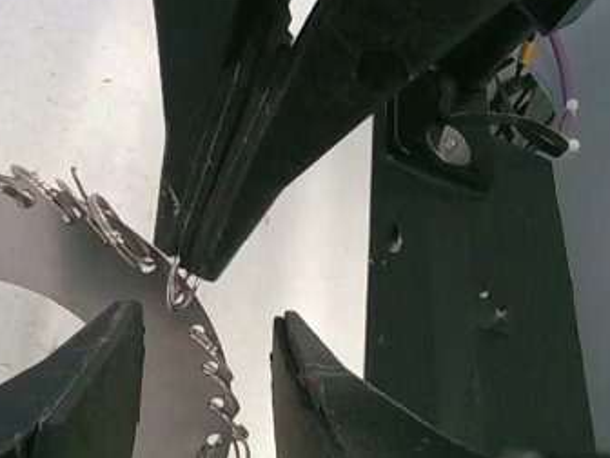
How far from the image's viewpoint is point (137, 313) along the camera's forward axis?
0.138m

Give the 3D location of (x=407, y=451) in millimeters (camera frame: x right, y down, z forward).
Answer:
(11, 24, 78)

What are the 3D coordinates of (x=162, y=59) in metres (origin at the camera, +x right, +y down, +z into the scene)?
(-0.024, -0.029, 0.120)

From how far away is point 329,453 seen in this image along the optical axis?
0.077 m

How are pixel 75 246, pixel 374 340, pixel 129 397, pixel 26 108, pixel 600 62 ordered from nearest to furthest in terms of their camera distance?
pixel 129 397 < pixel 75 246 < pixel 26 108 < pixel 374 340 < pixel 600 62

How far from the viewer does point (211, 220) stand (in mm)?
148

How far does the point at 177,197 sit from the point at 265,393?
0.164 metres

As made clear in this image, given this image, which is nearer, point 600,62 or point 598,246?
point 598,246

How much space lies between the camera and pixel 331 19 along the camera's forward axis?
9.9cm

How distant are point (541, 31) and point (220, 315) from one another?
0.239 metres

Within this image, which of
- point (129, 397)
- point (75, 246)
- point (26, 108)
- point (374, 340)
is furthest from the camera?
point (374, 340)

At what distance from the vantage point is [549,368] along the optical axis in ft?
1.246

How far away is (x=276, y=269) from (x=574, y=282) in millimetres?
195

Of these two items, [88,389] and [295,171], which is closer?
[88,389]

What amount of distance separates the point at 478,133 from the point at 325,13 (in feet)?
1.188

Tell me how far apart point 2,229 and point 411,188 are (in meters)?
0.252

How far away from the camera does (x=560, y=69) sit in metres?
0.550

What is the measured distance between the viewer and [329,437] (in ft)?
0.270

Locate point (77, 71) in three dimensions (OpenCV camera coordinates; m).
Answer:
(-0.108, -0.074, 0.330)

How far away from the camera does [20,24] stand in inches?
12.91

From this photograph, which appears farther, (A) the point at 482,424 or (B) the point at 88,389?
(A) the point at 482,424

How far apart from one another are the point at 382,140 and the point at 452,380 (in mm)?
142

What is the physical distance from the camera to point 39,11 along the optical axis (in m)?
0.337
